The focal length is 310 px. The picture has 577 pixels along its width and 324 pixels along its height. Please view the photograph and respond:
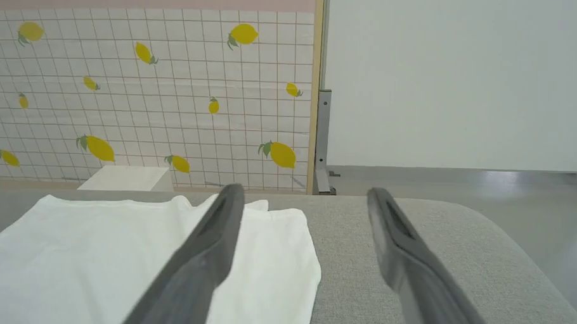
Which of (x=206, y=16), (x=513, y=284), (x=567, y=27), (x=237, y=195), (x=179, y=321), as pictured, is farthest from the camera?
(x=567, y=27)

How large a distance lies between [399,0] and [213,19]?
55.0 centimetres

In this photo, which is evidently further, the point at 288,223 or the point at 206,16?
the point at 206,16

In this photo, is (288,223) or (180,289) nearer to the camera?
(180,289)

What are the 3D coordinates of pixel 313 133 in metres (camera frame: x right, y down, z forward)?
(0.078, -0.088, 0.964)

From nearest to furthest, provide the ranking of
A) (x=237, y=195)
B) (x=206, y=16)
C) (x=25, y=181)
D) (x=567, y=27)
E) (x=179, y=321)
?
(x=179, y=321), (x=237, y=195), (x=206, y=16), (x=567, y=27), (x=25, y=181)

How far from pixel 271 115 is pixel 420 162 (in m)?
0.611

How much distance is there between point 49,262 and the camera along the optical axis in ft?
1.165

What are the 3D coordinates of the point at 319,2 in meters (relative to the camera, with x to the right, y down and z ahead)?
(0.081, -0.408, 0.799)

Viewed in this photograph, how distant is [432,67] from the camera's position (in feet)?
3.327

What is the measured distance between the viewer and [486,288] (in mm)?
345

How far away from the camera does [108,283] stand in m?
0.329

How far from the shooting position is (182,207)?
44.7 cm

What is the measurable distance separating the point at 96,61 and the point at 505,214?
54.94 inches

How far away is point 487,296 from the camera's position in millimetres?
335

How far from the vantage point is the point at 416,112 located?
1.085 metres

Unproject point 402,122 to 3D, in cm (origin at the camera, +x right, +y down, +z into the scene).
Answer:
(40.4, -13.9, 110.3)

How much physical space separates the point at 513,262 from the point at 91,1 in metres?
1.067

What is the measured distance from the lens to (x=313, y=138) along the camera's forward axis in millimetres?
971

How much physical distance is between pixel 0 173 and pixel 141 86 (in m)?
0.673

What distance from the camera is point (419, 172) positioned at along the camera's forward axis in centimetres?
132.0

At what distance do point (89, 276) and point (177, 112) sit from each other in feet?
2.239

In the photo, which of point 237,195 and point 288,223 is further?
point 288,223
